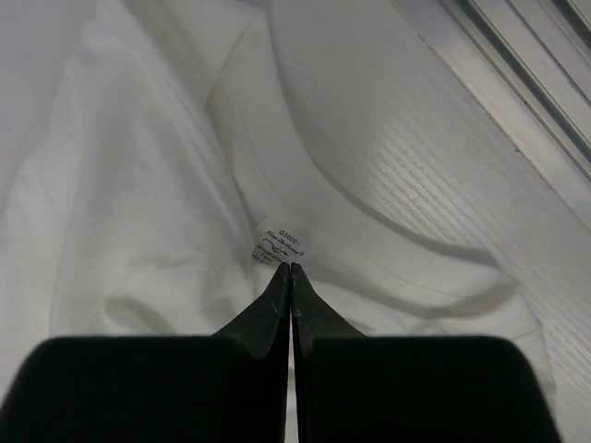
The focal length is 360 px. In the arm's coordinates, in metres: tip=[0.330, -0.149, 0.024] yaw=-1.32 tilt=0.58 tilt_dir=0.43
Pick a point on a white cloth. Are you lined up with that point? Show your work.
White cloth: at (171, 159)
Spot straight below the gripper: (291, 265)
Gap right in the picture: about -0.048 m
Gap up in the picture: about 0.046 m
Picture right, in the arm's axes = (cos(yaw), sin(yaw)) = (cos(-1.32), sin(-1.32)) = (0.248, -0.969)
Picture up, in the arm's axes = (-sin(yaw), cos(yaw)) = (0.969, 0.248)
Move = gap right * picture right + gap up * picture up = -0.048 * (0.248, -0.969) + 0.046 * (0.969, 0.248) = (0.033, 0.058) m
New position = tip + move = (0.330, -0.149) + (0.033, 0.058) = (0.363, -0.091) m
Length of the move = sqrt(0.033^2 + 0.058^2) = 0.067 m
Lined up (within 0.02 m)? 0.067 >= 0.02, so no
